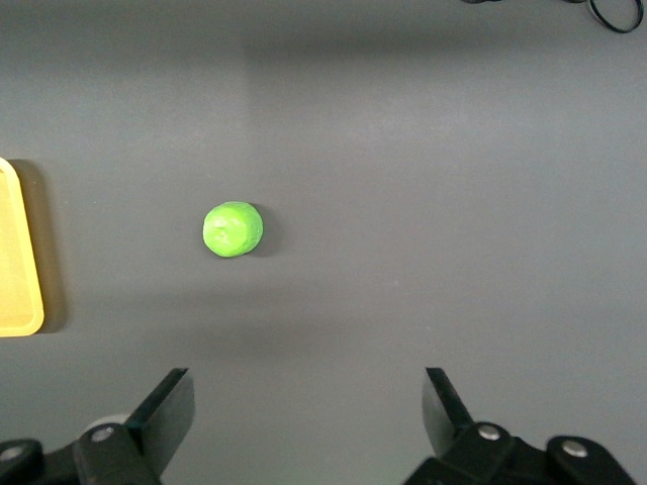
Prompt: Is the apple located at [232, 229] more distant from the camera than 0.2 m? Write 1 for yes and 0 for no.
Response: 1

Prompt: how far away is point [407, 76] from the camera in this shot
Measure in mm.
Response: 529 mm

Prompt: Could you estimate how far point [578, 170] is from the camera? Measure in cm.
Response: 54.2 cm

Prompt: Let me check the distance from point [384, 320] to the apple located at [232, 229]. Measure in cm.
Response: 26.3 cm

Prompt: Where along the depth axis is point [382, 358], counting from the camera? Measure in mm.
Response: 599 mm

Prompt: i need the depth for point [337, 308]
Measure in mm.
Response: 587 mm

